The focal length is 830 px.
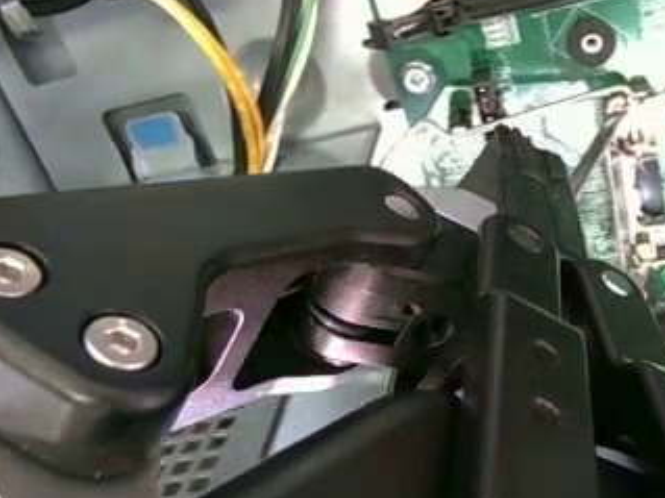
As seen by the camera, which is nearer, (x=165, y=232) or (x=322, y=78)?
(x=165, y=232)

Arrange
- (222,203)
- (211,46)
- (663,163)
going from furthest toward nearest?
(663,163) → (211,46) → (222,203)

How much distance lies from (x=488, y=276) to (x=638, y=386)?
23 mm

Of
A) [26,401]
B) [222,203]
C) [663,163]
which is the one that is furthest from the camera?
[663,163]

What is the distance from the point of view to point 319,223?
103 mm

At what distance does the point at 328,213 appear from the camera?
106 millimetres

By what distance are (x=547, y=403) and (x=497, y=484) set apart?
0.052ft

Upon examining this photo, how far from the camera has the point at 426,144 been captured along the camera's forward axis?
21.4cm

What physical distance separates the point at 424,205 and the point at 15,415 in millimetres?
62

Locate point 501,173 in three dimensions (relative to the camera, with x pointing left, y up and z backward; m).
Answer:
(-0.030, 0.013, -0.143)

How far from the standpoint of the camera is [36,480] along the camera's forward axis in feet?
0.242

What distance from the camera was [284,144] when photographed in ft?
0.758

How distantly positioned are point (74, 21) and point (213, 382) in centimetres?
15.8

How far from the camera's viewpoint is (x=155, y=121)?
0.237 m

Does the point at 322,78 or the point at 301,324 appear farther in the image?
the point at 322,78

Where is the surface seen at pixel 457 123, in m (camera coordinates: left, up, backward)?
(-0.032, 0.032, -0.209)

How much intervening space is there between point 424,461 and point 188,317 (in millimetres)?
26

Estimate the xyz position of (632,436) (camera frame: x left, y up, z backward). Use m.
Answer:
(-0.035, -0.022, -0.093)

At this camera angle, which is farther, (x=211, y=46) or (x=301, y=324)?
(x=211, y=46)

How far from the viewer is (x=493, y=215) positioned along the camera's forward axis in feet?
0.399

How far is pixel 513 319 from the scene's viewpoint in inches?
3.70

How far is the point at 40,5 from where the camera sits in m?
0.224

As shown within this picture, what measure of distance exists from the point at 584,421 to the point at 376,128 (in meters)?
0.152
